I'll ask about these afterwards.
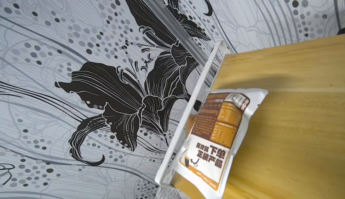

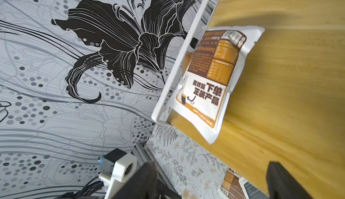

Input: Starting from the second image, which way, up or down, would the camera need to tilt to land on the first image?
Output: up
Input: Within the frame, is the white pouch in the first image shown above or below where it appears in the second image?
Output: below
